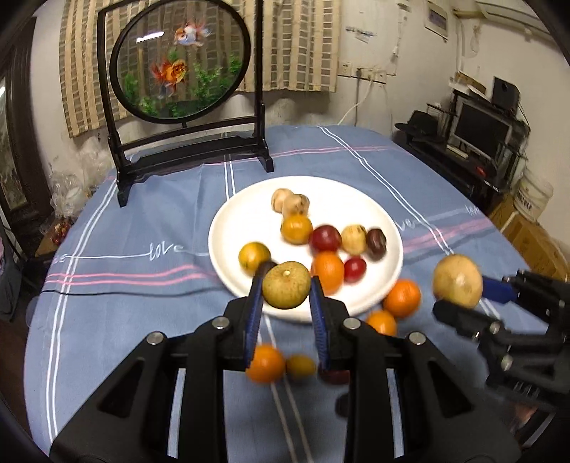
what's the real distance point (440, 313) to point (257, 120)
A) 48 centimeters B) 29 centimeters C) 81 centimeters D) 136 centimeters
A)
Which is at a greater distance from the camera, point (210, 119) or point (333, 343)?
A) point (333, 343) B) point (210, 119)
B)
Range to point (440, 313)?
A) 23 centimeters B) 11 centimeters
B)
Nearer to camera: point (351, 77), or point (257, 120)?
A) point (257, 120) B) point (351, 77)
A)
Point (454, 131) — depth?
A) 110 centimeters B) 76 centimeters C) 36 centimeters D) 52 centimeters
A)
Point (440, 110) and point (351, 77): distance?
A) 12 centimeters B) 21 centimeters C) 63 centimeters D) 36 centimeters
C)
